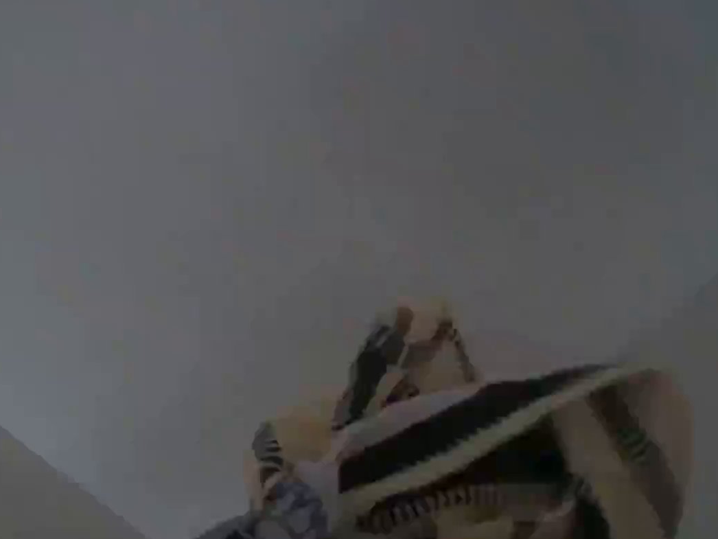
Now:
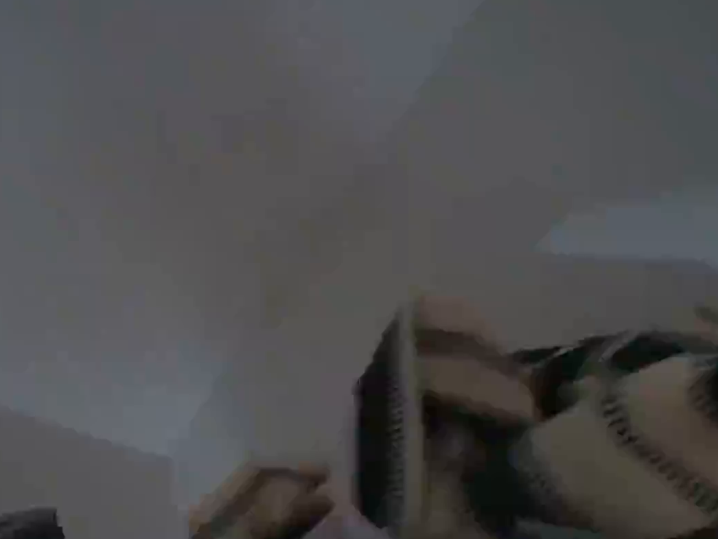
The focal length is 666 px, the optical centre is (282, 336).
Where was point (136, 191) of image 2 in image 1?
[297, 407]
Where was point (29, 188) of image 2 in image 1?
[213, 379]
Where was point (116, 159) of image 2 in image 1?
[289, 379]
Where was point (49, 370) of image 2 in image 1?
[175, 516]
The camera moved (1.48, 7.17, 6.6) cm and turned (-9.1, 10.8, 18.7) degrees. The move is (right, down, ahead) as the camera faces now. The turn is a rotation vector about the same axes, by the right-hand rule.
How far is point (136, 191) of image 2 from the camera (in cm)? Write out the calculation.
Same point in image 1: (297, 407)
Lens distortion: small
Corrected for the turn = (297, 407) rotated by (9.1, -10.8, -18.7) degrees = (178, 315)
Parallax in y = 315 − 191 = 124 px
Pixels from centre = 315 − 336 = -21 px
Depth = (focal length × move down − pixels from centre × move ahead) / parallax = (666 × 7.17 − (-21) × 6.6) / 124 = (4775.22 − (-138.6)) / 124 = 4913.82 / 124 = 39.6 cm
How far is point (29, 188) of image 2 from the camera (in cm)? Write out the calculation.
Same point in image 1: (213, 379)
Lens distortion: small
Corrected for the turn = (213, 379) rotated by (9.1, -10.8, -18.7) degrees = (85, 316)
Parallax in y = 316 − 188 = 128 px
Pixels from centre = 316 − 336 = -20 px
Depth = (focal length × move down − pixels from centre × move ahead) / parallax = (666 × 7.17 − (-20) × 6.6) / 128 = (4775.22 − (-132)) / 128 = 4907.22 / 128 = 38.3 cm
